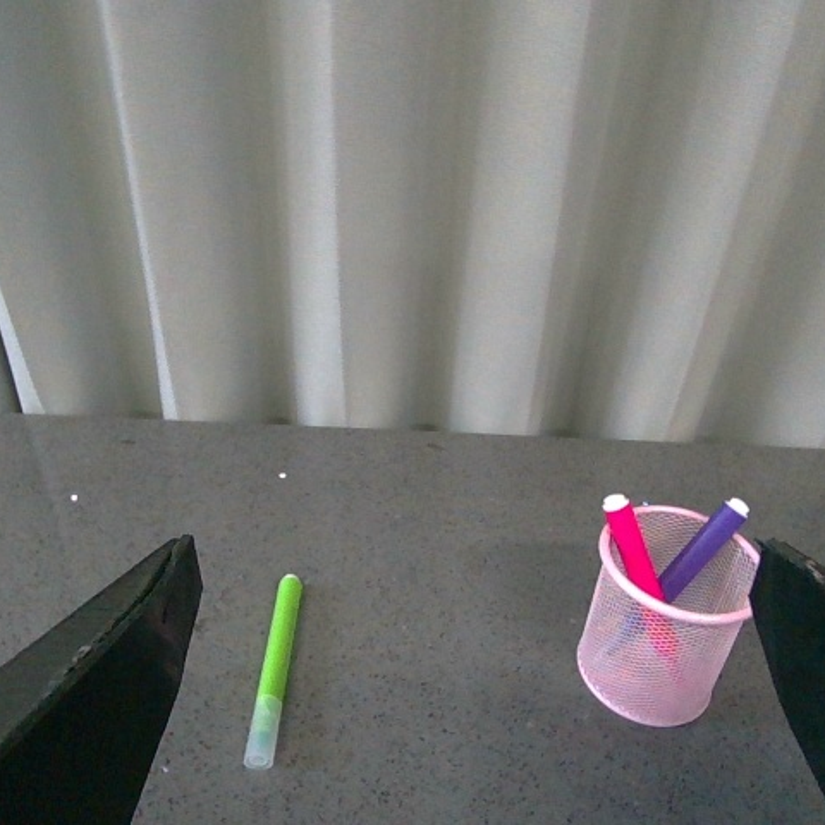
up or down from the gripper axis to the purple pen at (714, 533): Down.
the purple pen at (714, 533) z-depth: 35.8 centimetres.
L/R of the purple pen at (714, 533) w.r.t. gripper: Right.
